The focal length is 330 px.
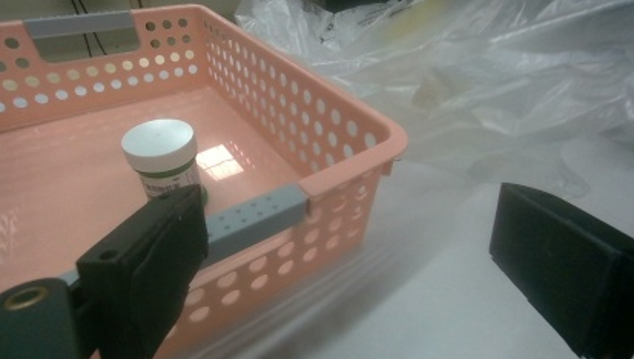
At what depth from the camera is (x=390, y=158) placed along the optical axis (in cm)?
14.8

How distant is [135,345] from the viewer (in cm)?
6.0

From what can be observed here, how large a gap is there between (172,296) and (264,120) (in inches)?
8.79

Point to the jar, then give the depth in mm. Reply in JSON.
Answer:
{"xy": [158, 155], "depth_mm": 184}

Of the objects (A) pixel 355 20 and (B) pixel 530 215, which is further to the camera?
(A) pixel 355 20

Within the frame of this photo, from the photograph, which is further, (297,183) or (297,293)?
(297,293)

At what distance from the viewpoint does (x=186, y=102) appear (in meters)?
0.341

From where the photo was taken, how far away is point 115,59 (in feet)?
1.024

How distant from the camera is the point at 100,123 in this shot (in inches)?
12.01

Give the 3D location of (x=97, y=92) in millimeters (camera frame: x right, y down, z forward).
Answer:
(-210, -83, 316)

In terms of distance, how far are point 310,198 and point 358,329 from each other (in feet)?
0.287

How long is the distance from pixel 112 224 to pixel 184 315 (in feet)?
0.368

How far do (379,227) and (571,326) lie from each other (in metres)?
0.158

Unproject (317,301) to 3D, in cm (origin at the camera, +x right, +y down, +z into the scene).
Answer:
(0.0, 6.7, 18.4)

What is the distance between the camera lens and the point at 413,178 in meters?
0.267

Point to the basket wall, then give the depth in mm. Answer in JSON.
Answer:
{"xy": [336, 171], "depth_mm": 138}

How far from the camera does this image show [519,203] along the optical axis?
0.268 feet

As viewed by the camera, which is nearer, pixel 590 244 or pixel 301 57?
pixel 590 244

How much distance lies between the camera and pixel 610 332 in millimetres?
62
